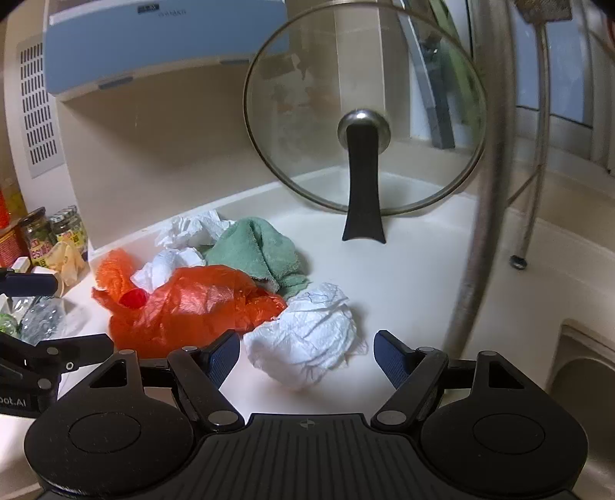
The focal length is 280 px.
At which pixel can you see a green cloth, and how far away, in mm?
[265,254], 296 mm

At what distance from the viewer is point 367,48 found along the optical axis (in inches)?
15.03

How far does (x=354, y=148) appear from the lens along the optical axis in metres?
0.309

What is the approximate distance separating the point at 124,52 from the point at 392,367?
34.1cm

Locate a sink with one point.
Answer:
(577, 365)

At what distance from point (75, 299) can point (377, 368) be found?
40.3cm

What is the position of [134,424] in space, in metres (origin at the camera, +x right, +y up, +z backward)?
(-0.037, -0.035, -0.048)

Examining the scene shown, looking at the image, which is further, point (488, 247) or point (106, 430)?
point (488, 247)

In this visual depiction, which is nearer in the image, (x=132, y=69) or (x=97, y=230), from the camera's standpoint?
(x=132, y=69)

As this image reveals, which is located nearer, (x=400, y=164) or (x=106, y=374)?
(x=106, y=374)

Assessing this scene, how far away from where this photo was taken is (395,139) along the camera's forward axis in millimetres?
445

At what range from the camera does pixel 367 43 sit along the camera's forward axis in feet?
1.229

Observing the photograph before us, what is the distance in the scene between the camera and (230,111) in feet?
1.179

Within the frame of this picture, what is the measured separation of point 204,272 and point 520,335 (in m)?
0.294

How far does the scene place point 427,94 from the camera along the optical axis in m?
0.360

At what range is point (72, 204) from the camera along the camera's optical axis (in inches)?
16.46

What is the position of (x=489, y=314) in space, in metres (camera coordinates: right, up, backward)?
(0.186, -0.049, -0.240)

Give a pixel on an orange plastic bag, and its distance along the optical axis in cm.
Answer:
(192, 303), 20.9 cm

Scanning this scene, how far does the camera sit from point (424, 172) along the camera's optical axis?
0.414m

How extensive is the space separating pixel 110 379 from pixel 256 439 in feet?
0.173
